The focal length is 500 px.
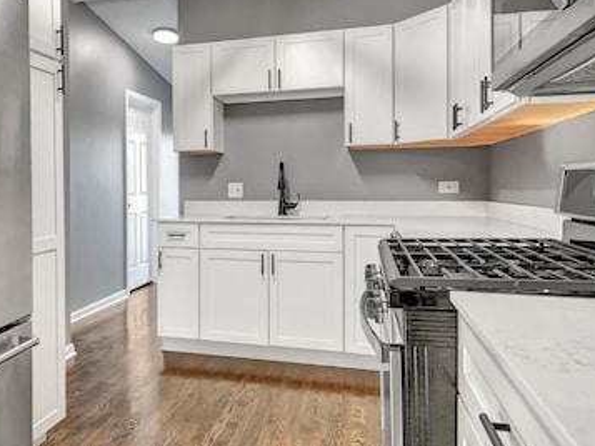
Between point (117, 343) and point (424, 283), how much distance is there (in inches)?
115

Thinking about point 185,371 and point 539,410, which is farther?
point 185,371

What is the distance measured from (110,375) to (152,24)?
320cm

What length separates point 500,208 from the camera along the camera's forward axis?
3.19 meters

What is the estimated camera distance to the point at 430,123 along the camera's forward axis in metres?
3.18

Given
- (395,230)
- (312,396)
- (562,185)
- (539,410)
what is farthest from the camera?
(312,396)

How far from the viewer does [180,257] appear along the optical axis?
3213 mm

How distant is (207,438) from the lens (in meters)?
2.28

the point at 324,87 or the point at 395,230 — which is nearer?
the point at 395,230

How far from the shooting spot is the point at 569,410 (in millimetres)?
603

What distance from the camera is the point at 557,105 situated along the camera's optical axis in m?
1.81

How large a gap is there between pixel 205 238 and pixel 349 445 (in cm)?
145

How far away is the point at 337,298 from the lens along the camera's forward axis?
3.09 m

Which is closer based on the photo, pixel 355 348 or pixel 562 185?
pixel 562 185

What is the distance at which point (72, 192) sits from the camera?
3.84 metres

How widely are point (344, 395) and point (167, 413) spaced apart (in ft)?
3.06

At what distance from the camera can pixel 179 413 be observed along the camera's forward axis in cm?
250

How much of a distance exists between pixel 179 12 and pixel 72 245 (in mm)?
2040

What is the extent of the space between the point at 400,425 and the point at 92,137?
3.76 metres

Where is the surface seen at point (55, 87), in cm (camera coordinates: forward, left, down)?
(200, 105, -59)

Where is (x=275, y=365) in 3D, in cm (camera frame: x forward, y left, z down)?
(321, 16, 87)

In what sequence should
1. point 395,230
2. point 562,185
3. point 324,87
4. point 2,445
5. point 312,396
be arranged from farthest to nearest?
1. point 324,87
2. point 312,396
3. point 395,230
4. point 562,185
5. point 2,445

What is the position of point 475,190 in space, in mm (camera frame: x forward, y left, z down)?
(3508, -1134, -229)
